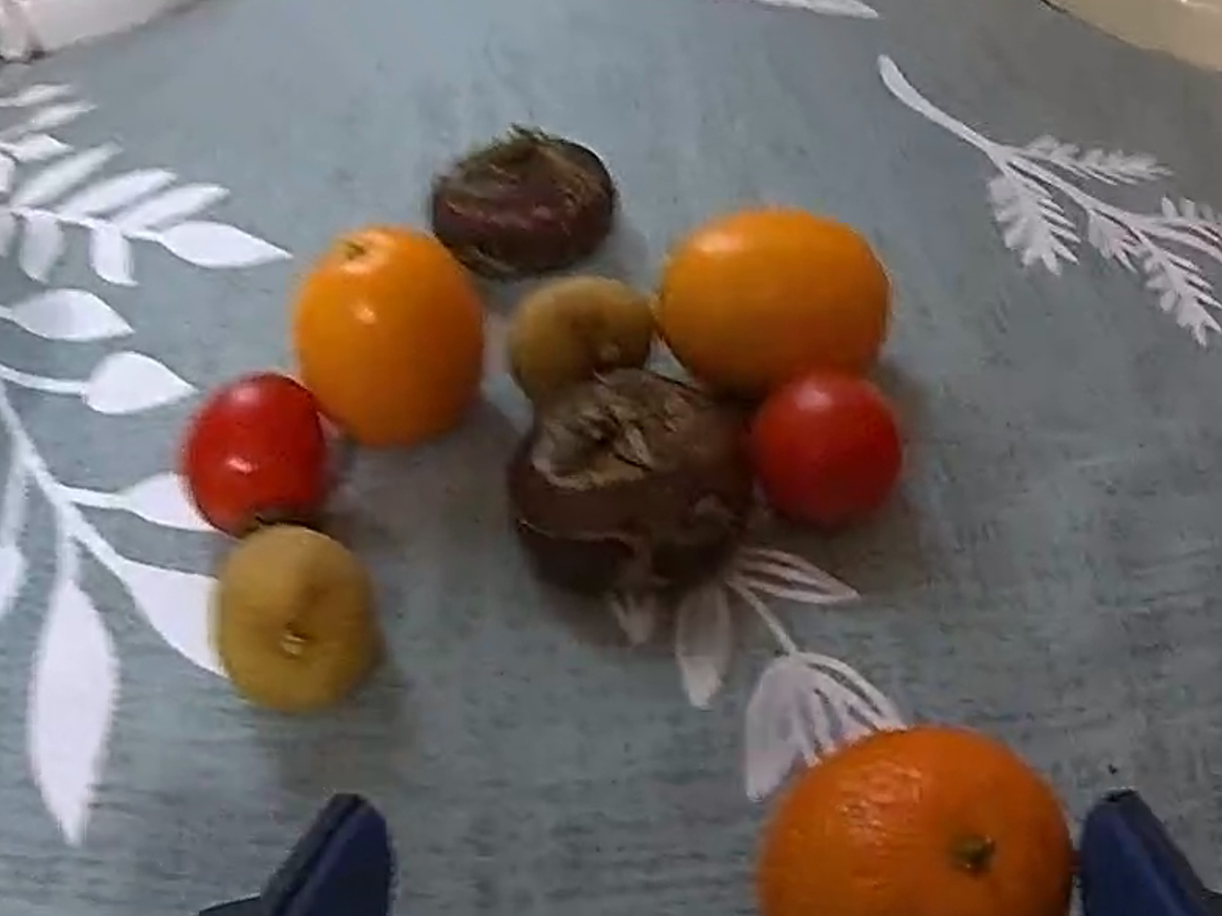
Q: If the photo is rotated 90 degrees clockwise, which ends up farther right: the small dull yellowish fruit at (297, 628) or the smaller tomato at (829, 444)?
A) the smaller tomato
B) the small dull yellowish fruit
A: A)
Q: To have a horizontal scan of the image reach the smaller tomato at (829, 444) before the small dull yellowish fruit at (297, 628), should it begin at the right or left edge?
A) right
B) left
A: A)
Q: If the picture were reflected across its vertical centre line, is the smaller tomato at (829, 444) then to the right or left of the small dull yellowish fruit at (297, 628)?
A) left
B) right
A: A)
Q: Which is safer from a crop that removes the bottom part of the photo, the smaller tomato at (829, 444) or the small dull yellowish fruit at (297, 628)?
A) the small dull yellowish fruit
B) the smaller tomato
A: B)
